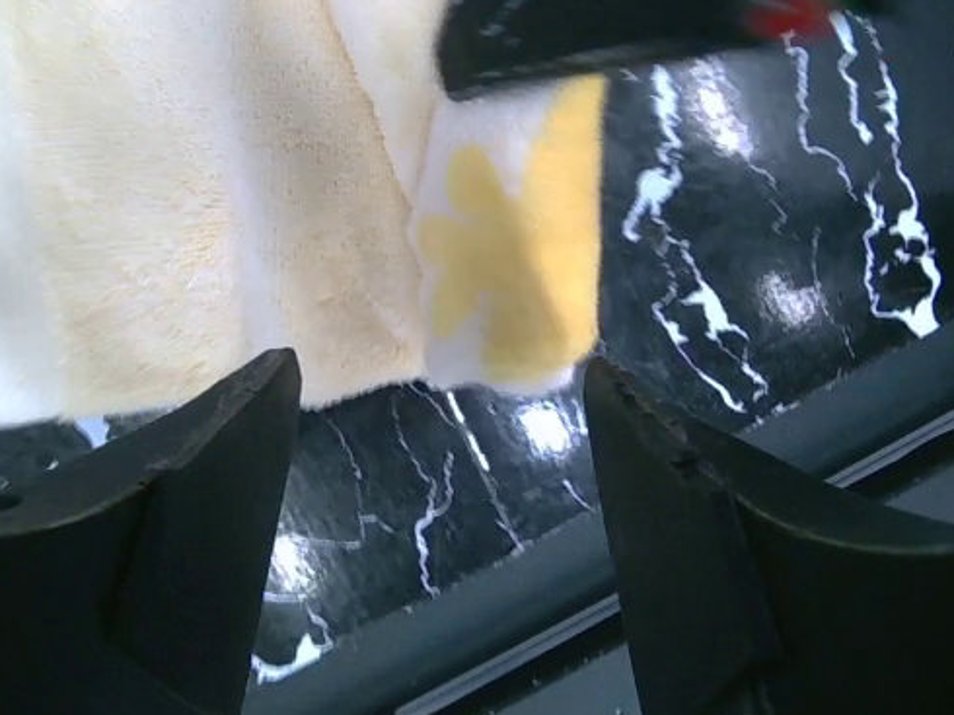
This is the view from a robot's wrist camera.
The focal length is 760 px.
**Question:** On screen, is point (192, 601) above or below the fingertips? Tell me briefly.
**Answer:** Point (192, 601) appears below the fingertips in the 2D image.

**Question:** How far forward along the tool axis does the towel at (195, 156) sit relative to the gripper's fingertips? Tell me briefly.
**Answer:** 6.3 centimeters ahead.

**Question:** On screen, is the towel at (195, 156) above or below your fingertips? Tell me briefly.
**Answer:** The towel at (195, 156) appears above the fingertips in the 2D image.

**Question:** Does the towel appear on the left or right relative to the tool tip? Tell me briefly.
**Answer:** Left, I think.

